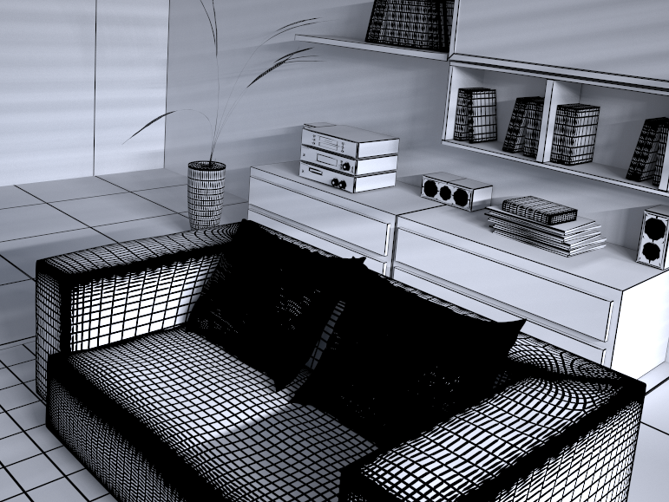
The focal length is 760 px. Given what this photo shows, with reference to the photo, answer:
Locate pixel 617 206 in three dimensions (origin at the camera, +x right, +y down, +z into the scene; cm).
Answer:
(127, -20, 344)

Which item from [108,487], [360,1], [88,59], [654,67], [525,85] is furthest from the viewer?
[88,59]

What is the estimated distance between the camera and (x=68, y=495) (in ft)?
7.50

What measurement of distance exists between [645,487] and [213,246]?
162cm

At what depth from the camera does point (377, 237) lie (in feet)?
12.3

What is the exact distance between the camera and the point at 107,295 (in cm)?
247

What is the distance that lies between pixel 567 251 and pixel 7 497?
2247mm

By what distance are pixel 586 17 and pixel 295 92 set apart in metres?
2.21

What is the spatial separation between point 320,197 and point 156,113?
245cm

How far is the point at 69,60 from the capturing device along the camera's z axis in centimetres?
531

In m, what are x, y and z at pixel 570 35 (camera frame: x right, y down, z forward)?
(0.99, -0.90, 3.12)

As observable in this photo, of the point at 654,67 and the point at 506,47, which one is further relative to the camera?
the point at 506,47

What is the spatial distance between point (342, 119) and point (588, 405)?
3010 millimetres

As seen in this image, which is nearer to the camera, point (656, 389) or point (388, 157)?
point (656, 389)

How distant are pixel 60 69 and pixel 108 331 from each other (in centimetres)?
339

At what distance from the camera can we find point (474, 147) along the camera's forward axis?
11.8ft

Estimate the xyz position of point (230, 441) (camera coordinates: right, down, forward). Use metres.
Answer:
(-0.27, 0.49, 2.06)

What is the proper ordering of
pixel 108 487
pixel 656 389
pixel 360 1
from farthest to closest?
pixel 360 1
pixel 656 389
pixel 108 487

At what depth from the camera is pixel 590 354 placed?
304 centimetres

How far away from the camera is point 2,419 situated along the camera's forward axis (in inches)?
103

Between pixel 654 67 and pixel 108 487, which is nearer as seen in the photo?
pixel 108 487

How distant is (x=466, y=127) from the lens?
3.72 metres

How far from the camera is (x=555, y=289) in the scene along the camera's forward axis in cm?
309
